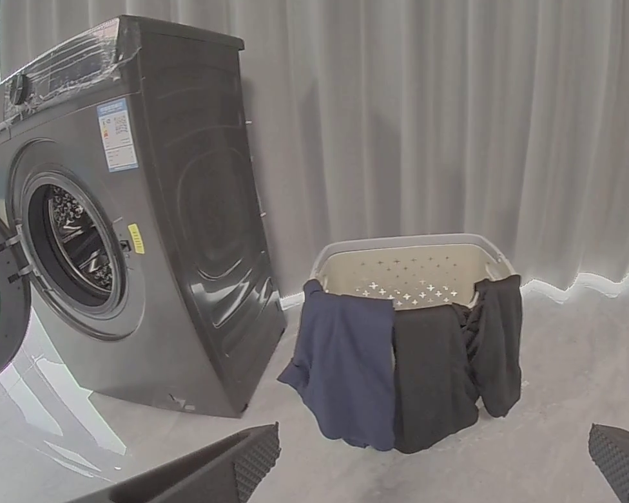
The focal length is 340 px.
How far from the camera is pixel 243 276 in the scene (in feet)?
2.838

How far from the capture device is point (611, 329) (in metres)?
0.753

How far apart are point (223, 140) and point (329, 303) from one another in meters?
0.461

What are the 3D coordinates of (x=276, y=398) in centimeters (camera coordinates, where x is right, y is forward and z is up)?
(-11.3, 85.2, -37.5)

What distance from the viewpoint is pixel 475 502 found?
0.481 m

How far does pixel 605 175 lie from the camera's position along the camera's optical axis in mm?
788

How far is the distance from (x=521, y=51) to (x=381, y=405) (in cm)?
98.7

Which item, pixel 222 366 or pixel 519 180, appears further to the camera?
pixel 519 180

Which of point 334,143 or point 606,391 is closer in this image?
point 606,391

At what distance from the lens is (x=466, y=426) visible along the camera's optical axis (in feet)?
1.903

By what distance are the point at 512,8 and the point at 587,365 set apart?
3.450ft

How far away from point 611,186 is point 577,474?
3.022 ft

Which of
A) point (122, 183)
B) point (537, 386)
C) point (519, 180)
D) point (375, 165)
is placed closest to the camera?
point (122, 183)

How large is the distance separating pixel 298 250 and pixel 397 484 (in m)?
0.828

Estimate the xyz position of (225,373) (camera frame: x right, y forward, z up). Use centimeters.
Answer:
(-21.0, 75.8, -26.9)

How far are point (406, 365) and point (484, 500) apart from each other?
12.39 inches

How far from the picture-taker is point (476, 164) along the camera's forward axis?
888 mm

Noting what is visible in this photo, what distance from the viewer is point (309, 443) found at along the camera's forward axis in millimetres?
706

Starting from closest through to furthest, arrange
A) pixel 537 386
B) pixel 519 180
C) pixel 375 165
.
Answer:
pixel 537 386 → pixel 519 180 → pixel 375 165

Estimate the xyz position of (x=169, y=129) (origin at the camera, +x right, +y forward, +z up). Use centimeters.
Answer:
(-26.8, 59.7, 21.3)

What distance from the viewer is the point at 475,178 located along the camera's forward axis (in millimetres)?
904

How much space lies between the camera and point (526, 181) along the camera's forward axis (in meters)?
0.869
